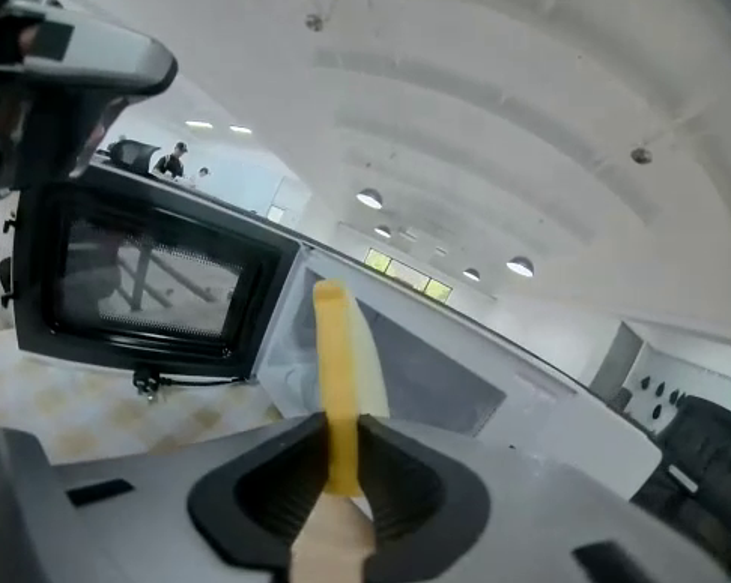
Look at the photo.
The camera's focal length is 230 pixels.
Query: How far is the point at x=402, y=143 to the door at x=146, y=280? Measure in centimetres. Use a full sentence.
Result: A string stretched from the point at x=402, y=143 to the door at x=146, y=280 would measure 491.0cm.
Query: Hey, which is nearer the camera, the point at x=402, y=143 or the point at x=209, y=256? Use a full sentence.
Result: Out of the point at x=402, y=143 and the point at x=209, y=256, closest to the camera is the point at x=209, y=256.
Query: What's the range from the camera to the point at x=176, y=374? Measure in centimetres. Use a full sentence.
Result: The point at x=176, y=374 has a depth from the camera of 24.8cm.
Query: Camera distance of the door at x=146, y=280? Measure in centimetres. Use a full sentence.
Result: Along the camera's viewing axis, the door at x=146, y=280 is 20.4cm out.
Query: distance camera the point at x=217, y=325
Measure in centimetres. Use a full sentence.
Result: The depth of the point at x=217, y=325 is 28.0cm.
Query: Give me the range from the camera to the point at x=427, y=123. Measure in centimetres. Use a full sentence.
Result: The camera sees the point at x=427, y=123 at a depth of 329.3cm.
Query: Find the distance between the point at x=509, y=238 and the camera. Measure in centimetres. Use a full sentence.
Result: The distance from the camera to the point at x=509, y=238 is 510.1cm.
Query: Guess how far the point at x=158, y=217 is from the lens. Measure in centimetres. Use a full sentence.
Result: Measured from the camera, the point at x=158, y=217 is 18.8cm away.
